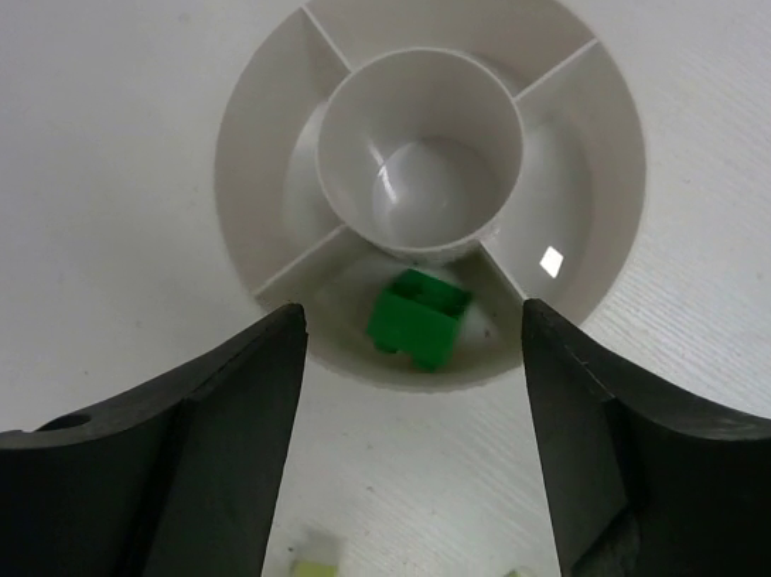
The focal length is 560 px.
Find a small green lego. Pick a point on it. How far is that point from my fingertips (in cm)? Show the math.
Where the fingertips would meet: pixel (413, 314), depth ≈ 14.9 cm
Small green lego: pixel (419, 311), depth ≈ 20.7 cm
Ahead = object depth − fingertip depth = 20.7 − 14.9 = 5.8 cm
Right of the fingertips ≈ 0.0 cm
Down from the fingertips ≈ 0.7 cm
Distance = √(ahead² + right² + down²) = √(5.8² + 0.0² + 0.7²) = 5.8 cm
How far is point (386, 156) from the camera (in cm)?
26.0
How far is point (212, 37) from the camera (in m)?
0.296
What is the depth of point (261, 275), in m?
0.199
